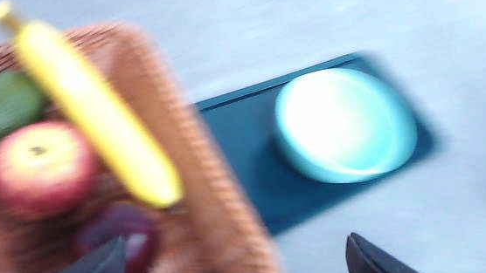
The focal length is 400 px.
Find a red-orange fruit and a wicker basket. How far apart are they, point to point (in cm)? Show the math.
Red-orange fruit: pixel (38, 169), depth ≈ 27.2 cm
Wicker basket: pixel (231, 228), depth ≈ 30.2 cm
Gap across the image ≈ 13.9 cm
Depth gap = 30.2 - 27.2 = 3.0 cm
Distance = sqrt(gap across the image^2 + depth gap^2) = sqrt(13.9^2 + 3.0^2) = 14.2 cm
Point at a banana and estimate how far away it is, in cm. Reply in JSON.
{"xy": [94, 111], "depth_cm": 33.2}
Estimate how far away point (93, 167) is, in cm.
31.0
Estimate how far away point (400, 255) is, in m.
0.38
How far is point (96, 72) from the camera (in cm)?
39.1
